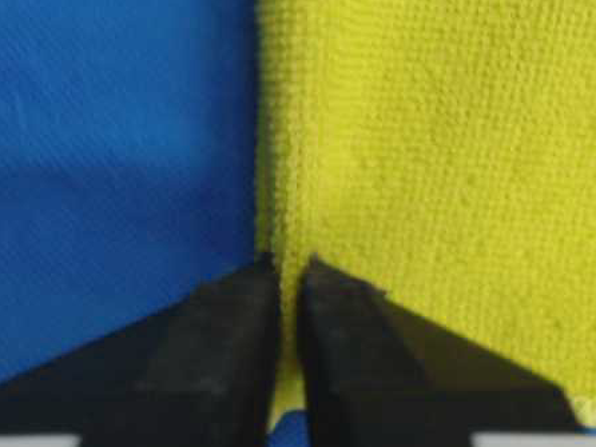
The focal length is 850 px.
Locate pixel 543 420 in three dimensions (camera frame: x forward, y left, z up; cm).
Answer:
(7.7, -2.2, -1.8)

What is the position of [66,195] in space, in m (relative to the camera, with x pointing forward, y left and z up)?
(0.163, 0.045, 0.005)

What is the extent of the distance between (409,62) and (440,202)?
2.7 cm

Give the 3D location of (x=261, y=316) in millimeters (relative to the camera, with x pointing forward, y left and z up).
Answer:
(123, 5, -14)

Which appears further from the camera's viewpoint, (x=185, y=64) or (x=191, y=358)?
(x=185, y=64)

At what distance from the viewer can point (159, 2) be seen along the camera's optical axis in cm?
16.0

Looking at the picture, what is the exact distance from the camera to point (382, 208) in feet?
0.540

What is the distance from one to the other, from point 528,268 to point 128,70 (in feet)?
0.285

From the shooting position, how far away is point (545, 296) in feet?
0.556

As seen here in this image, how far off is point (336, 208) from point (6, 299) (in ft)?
0.219

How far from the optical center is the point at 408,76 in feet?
0.534

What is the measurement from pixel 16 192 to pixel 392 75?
75mm

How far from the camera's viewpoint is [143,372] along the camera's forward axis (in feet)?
0.314

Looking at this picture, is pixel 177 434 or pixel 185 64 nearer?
pixel 177 434

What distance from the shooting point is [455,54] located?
0.534ft

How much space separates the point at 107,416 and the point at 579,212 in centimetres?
11.6

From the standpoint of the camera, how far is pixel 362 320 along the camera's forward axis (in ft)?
0.386

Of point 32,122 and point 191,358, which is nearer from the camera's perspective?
point 191,358

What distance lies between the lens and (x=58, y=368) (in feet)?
0.314

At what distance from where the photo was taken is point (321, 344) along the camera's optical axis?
0.109 m
